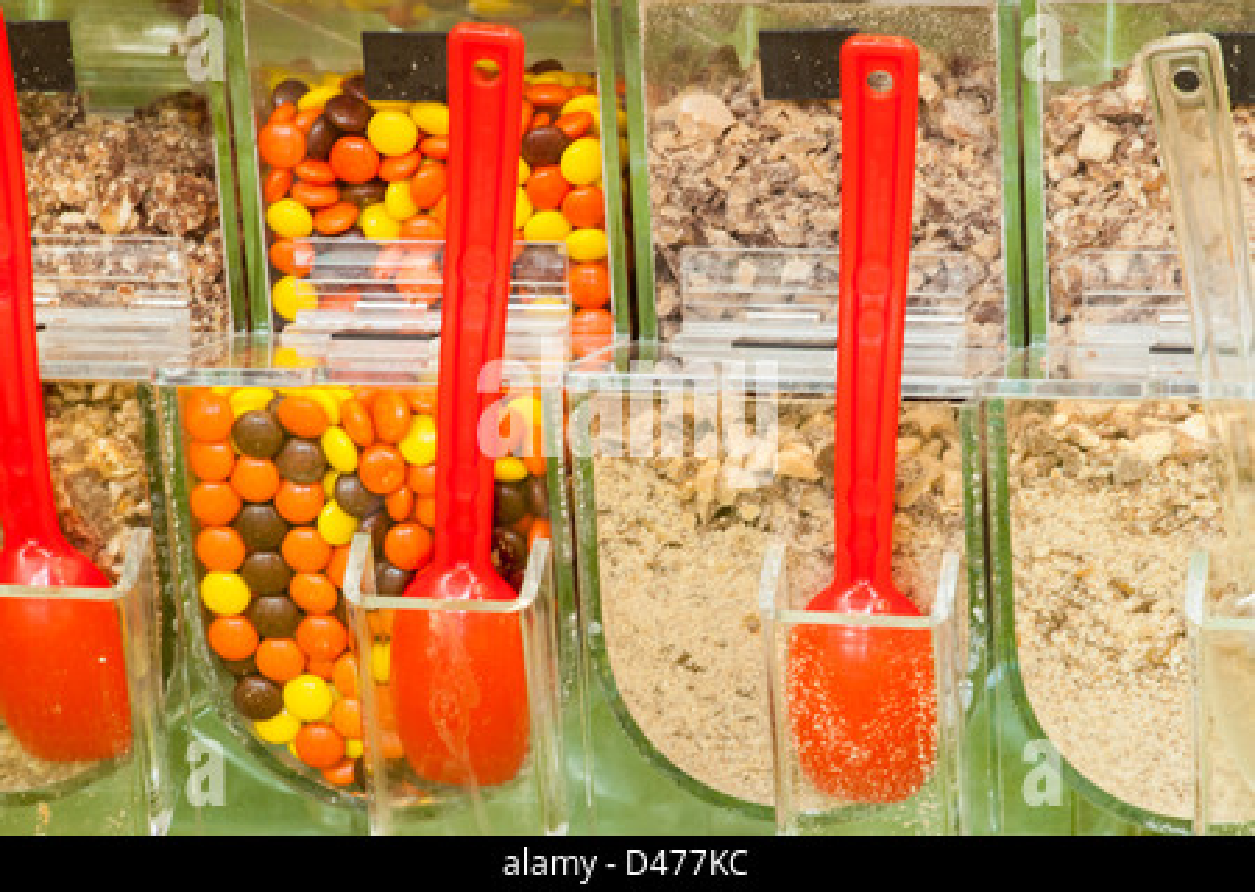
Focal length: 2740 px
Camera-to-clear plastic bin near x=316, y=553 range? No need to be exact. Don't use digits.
seventy-five centimetres
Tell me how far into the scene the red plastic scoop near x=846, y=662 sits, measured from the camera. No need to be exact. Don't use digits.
seventy-one centimetres
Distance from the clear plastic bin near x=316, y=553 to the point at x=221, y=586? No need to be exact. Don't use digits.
three centimetres
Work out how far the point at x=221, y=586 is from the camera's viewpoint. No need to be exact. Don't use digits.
seventy-six centimetres
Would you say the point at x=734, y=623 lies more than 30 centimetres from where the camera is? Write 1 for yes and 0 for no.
1
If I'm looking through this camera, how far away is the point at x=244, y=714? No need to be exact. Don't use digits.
seventy-eight centimetres
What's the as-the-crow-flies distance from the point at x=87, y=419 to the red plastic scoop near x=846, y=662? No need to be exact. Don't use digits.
twenty-three centimetres
